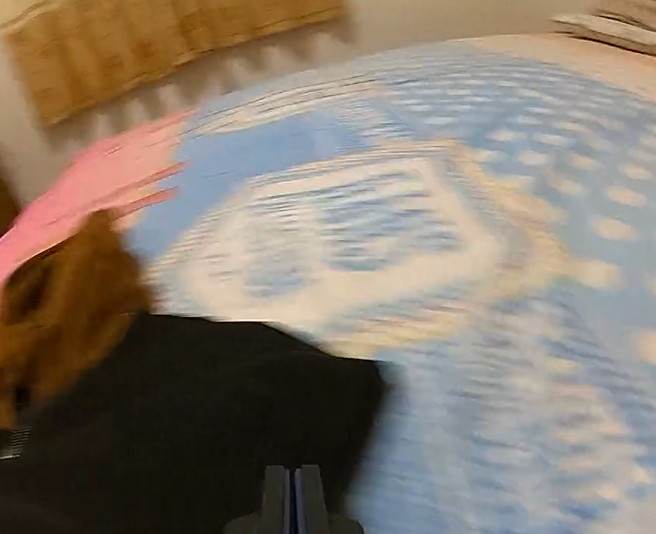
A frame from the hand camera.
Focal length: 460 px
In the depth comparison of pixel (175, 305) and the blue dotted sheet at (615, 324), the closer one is the blue dotted sheet at (615, 324).
